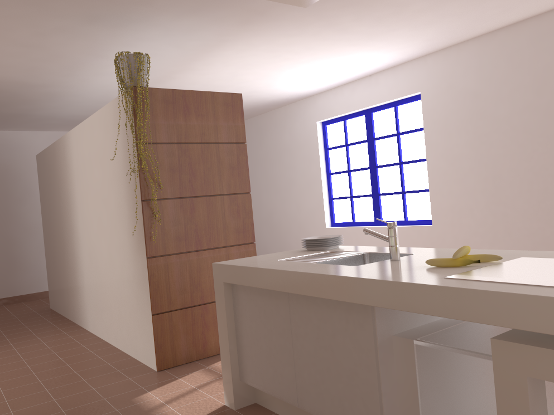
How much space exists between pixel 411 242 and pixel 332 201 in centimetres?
146

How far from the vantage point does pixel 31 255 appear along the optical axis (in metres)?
7.29

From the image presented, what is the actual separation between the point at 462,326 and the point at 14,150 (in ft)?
23.3

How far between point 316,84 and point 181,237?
3194 mm

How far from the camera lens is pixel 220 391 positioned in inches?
117

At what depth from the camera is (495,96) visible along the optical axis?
4.59 metres

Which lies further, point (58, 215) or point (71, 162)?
point (58, 215)

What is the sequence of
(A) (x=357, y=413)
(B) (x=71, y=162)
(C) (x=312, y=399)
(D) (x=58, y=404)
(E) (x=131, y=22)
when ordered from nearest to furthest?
(A) (x=357, y=413) → (C) (x=312, y=399) → (D) (x=58, y=404) → (E) (x=131, y=22) → (B) (x=71, y=162)

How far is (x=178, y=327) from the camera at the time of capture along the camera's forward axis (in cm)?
355

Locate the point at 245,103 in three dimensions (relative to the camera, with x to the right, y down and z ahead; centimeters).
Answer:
(-44, -143, 679)

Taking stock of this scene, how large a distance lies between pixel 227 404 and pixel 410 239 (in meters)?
3.37

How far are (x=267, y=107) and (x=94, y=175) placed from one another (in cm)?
339

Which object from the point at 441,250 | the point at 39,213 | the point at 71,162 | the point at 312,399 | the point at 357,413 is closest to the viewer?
the point at 357,413

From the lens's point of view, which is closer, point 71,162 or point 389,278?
point 389,278

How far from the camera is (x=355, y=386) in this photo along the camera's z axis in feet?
6.42

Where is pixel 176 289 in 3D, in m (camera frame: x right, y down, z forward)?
(-0.72, 0.59, 3.55)

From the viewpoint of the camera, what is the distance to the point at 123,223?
3.81m

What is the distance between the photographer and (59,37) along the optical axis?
373cm

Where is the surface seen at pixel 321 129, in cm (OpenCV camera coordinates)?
(60, -106, 670)

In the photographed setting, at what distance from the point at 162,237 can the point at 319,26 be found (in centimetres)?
210

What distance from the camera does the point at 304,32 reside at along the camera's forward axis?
412cm

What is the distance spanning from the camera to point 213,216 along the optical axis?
3.75 metres

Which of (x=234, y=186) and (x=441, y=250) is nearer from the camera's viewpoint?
(x=441, y=250)
